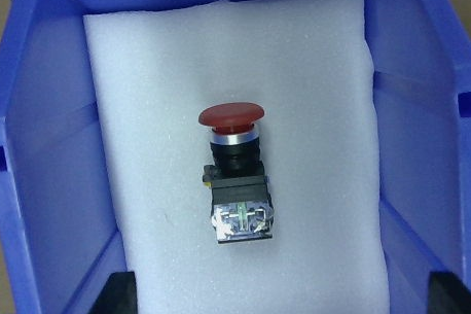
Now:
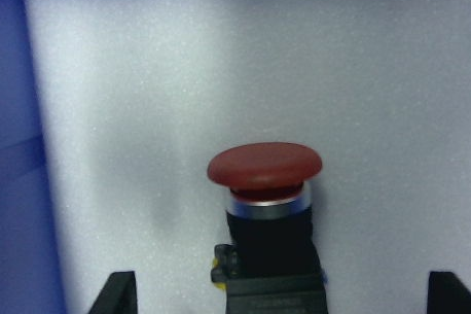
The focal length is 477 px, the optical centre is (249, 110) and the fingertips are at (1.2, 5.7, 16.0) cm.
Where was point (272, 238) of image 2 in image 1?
[236, 155]
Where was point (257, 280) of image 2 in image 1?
[228, 179]
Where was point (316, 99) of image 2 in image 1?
[263, 76]
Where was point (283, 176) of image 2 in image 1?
[241, 119]
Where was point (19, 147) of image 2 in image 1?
[83, 110]
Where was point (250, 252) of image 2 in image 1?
[224, 164]
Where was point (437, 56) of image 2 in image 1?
[334, 48]
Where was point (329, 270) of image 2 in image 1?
[273, 178]
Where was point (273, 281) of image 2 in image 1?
[237, 180]
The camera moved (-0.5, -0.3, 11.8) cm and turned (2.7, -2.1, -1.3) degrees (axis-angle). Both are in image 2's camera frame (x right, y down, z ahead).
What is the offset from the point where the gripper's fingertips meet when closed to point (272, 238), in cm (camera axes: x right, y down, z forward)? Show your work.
Match in image 1: (236, 155)
Lens distortion: small
Corrected for the turn = (236, 155) rotated by (-2.7, 2.1, 1.3) degrees = (252, 178)
Parallax in y = 178 - 238 = -60 px
Pixels from centre = 178 - 110 = 68 px
Depth = (focal length * move down - pixels from centre * move ahead) / parallax = (477 * (-0.3) - 68 * 11.8) / (-60) = (-143.1 - 802.4) / (-60) = -945.5 / (-60) = 15.8 cm
Right of the camera = (x - centre x) * depth / focal length = (272 - 249) * 15.8 / 477 = 0.8 cm
Down from the camera = (y - centre y) * depth / focal length = (238 - 110) * 15.8 / 477 = 4.2 cm
From the fingertips = (right, down, depth) - fingertips = (0.8, 4.2, 15.8) - (1.2, 5.7, 16.0) = (-0.4, -1.5, -0.2) cm
Between the fingers? maybe
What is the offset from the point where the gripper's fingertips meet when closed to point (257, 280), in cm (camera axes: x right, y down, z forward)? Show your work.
Match in image 1: (228, 179)
Lens distortion: small
Corrected for the turn = (228, 179) rotated by (-2.7, 2.1, 1.3) degrees = (244, 202)
Parallax in y = 202 - 280 = -78 px
Pixels from centre = 202 - 110 = 92 px
Depth = (focal length * move down - pixels from centre * move ahead) / parallax = (477 * (-0.3) - 92 * 11.8) / (-78) = (-143.1 - 1085.6) / (-78) = -1228.7 / (-78) = 15.8 cm
Right of the camera = (x - centre x) * depth / focal length = (257 - 249) * 15.8 / 477 = 0.3 cm
Down from the camera = (y - centre y) * depth / focal length = (280 - 110) * 15.8 / 477 = 5.6 cm
From the fingertips = (right, down, depth) - fingertips = (0.3, 5.6, 15.8) - (1.2, 5.7, 16.0) = (-0.9, -0.1, -0.2) cm
Between the fingers? yes
